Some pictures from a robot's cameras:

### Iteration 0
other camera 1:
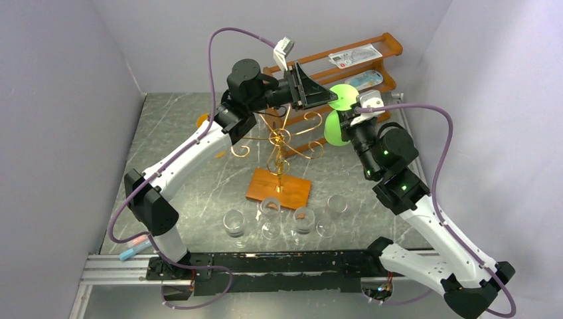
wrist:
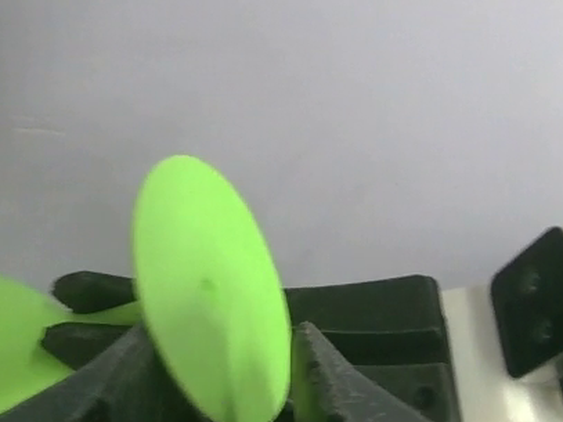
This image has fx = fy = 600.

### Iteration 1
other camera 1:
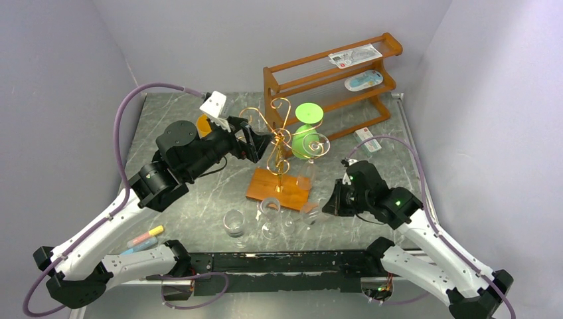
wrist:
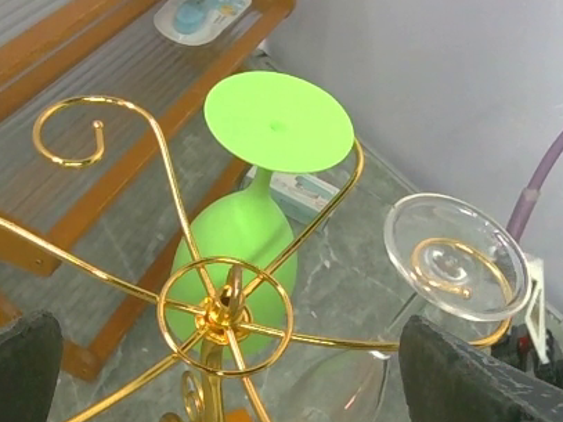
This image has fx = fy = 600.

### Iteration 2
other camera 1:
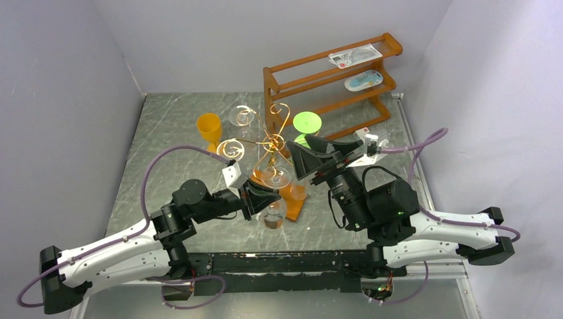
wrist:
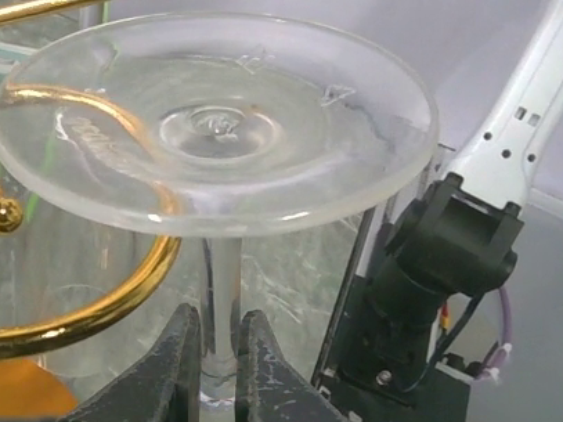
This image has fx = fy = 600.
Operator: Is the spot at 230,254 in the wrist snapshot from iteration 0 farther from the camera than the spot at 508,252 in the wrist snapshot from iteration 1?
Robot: No.
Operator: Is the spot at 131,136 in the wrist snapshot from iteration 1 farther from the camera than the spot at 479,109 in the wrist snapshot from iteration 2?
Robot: No.
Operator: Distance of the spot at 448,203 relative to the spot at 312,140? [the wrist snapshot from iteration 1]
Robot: 0.071 m.
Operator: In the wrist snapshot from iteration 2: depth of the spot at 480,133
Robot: 0.441 m.
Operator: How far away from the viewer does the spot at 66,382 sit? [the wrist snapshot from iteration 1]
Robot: 0.520 m.
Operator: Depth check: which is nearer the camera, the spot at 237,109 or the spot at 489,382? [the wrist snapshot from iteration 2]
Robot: The spot at 237,109.
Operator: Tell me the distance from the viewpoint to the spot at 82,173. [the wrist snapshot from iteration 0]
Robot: 0.620 m.
